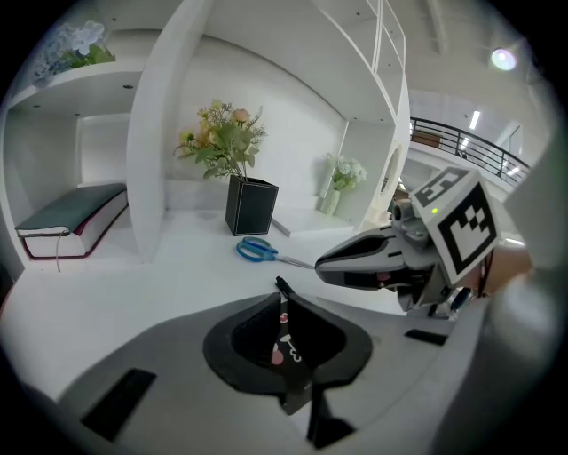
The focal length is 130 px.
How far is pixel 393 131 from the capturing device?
0.397 meters

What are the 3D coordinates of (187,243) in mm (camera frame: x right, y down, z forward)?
(-177, 29, 215)

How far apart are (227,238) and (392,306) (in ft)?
1.164

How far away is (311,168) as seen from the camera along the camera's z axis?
0.564 meters

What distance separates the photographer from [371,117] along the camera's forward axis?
16.66 inches

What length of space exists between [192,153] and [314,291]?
39.0cm

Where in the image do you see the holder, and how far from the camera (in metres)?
[250,206], 0.269 metres

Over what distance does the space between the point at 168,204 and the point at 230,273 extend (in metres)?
0.292

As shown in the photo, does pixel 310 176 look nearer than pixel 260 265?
No

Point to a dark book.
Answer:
[71, 222]

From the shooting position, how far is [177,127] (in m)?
0.237

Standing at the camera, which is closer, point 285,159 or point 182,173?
point 182,173

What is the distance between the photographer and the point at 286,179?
518 millimetres

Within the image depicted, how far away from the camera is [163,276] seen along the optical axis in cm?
13.8

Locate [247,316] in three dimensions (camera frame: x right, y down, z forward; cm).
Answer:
(-2.0, 4.8, 6.3)

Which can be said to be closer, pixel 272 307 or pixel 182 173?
pixel 272 307

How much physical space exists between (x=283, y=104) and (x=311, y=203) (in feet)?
1.437

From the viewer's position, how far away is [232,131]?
23.8 centimetres

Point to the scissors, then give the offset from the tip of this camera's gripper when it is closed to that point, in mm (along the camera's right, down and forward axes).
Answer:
(257, 251), offset (-57, -9, 134)

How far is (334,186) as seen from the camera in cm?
57.9
